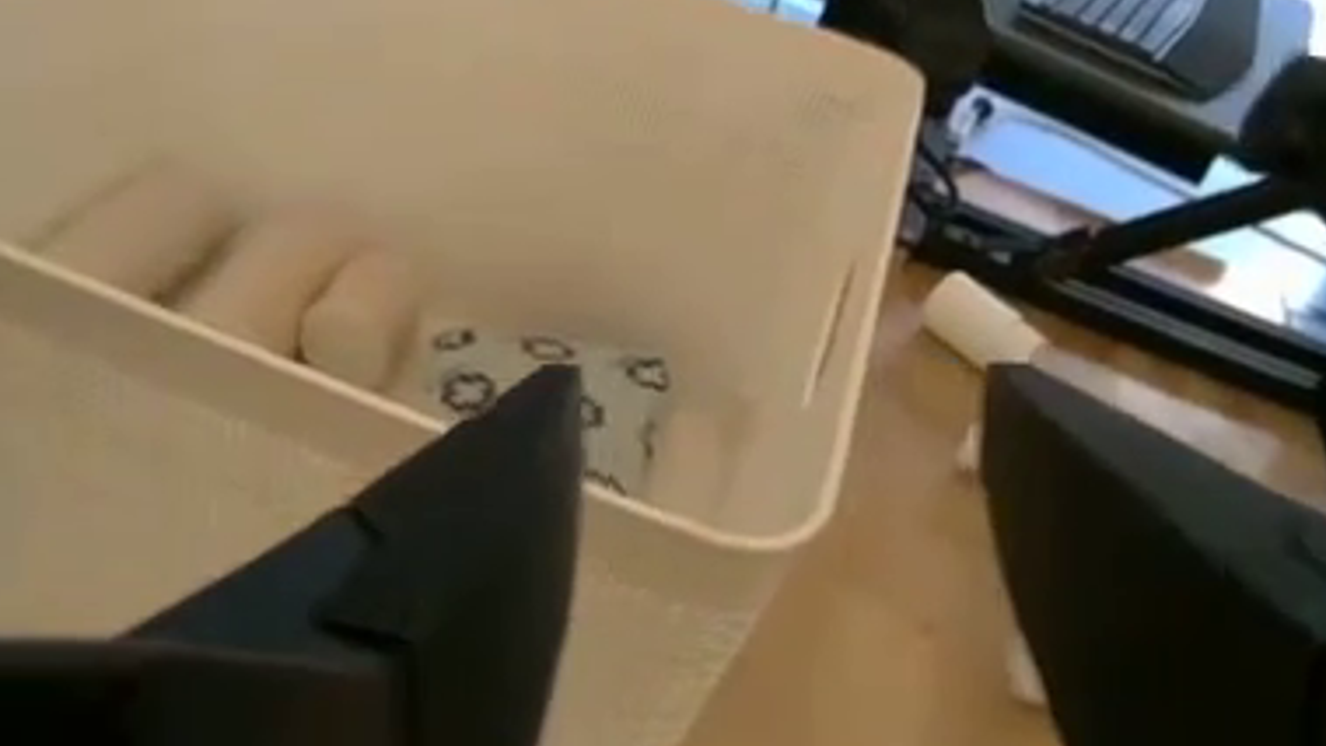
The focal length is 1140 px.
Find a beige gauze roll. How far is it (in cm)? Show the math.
Location: (358, 327)
Edges: (323, 294), (410, 338)
Size in pixels = sqrt((410 - 323)^2 + (338 - 294)^2) = 97 px
True size: about 4.6 cm
Depth = focal length * true size / size in pixels = 1140 * 4.6 / 97 = 54.1 cm
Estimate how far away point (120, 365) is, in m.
0.268
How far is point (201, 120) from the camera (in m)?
0.575
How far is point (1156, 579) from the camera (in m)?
0.072
